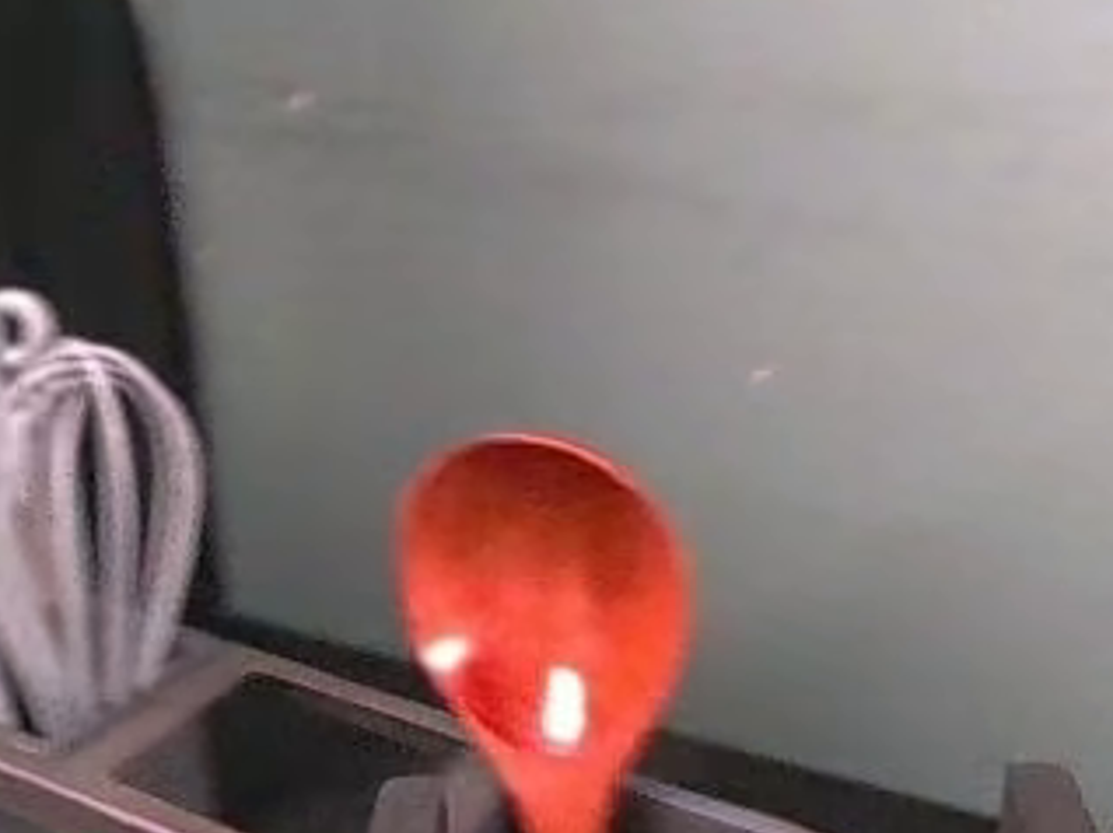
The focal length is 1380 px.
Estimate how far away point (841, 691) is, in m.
0.886
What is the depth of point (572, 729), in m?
0.276
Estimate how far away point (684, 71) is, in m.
0.799
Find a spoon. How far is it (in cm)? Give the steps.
Pixel: (544, 568)
Endpoints: (466, 728), (689, 625)
Span in pixels = √((689 − 466)² + (728 − 625)²) = 246 px
Actual span ≈ 5.0 cm
Depth = focal length × actual span / span in pixels = 1380 × 5.0 / 246 = 28.0 cm
